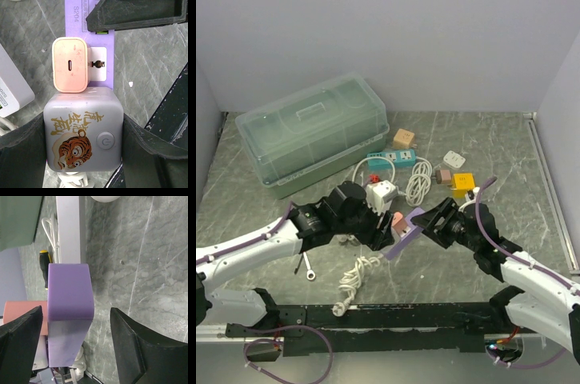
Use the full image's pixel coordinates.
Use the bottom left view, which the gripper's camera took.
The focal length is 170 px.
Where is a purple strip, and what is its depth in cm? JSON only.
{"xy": [69, 290], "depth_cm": 12.4}
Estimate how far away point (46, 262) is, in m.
0.425
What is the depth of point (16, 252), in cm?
75.8
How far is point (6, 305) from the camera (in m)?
0.169
